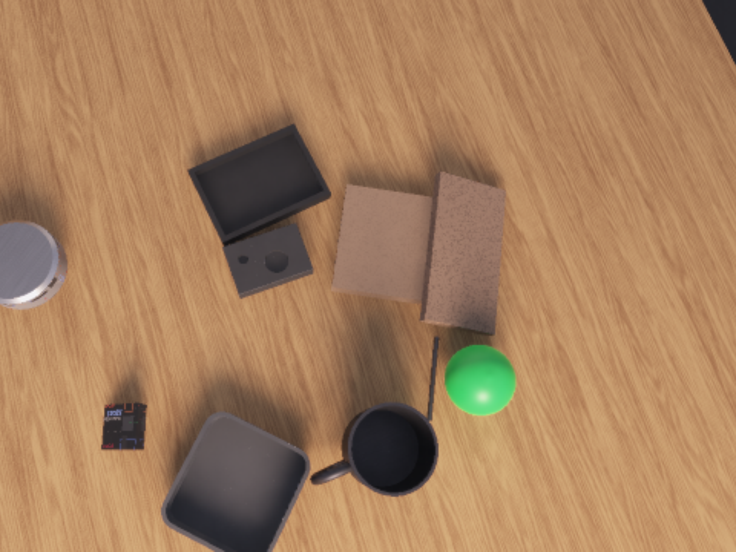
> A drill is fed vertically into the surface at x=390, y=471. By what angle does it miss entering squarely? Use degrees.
0°
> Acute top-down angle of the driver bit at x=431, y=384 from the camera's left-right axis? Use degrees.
84°
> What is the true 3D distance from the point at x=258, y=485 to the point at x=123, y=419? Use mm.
142mm
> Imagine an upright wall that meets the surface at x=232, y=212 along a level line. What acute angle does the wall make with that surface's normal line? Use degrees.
0°
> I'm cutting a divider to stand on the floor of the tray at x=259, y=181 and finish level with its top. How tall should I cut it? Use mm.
10mm
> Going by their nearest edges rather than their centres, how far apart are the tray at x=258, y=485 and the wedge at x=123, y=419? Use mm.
44mm
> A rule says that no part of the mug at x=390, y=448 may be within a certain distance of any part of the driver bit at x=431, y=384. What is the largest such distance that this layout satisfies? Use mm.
13mm
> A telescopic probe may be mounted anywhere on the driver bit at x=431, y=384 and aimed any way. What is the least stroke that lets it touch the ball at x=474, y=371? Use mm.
14mm
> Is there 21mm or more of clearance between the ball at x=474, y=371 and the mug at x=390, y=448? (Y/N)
Y
